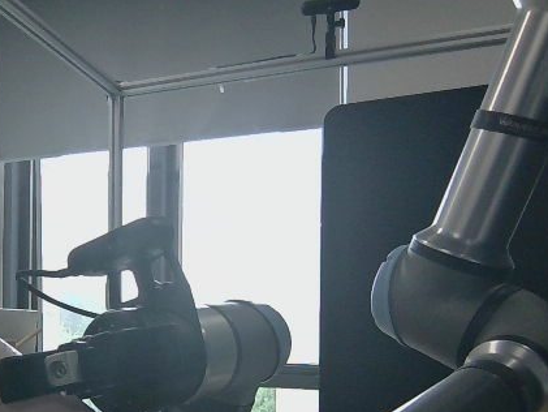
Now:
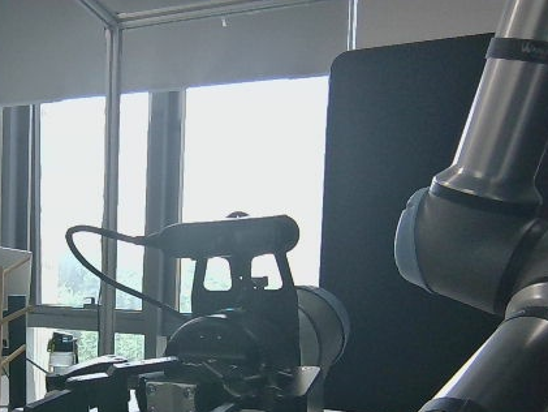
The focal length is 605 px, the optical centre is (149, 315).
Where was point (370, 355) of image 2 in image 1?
[374, 402]
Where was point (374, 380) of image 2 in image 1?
out of view
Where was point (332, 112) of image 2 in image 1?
[326, 164]
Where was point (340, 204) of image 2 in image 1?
[338, 252]
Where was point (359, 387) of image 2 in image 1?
out of view
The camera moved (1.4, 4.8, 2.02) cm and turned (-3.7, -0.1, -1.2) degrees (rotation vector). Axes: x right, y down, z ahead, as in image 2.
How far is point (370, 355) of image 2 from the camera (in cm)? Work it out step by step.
In image 1: (374, 402)
Lens distortion: small
Corrected for the turn = (374, 402) rotated by (3.7, 0.1, 1.2) degrees = (372, 367)
Shift in y = 367 - 355 = 12 px
Pixels from centre = 367 - 315 = 52 px
Depth = (focal length × move down - pixels from centre × move ahead) / shift = (605 × 4.8 - 52 × 2.02) / 12 = (2904 - 105.04) / 12 = 2798.96 / 12 = 233.2 cm
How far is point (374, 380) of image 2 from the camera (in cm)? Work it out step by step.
In image 1: out of view, so can't triangulate
Estimated depth ≈ 231.0 cm
